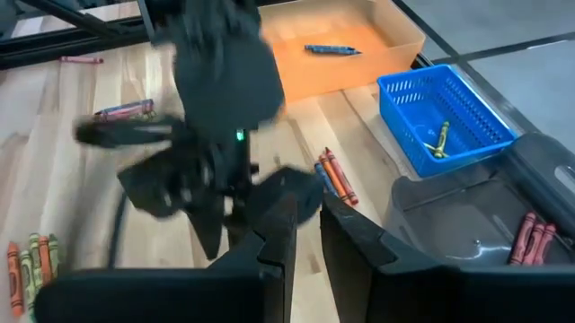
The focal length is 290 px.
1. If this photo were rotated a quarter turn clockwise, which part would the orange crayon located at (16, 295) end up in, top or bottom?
top
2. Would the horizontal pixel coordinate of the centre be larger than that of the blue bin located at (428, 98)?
no
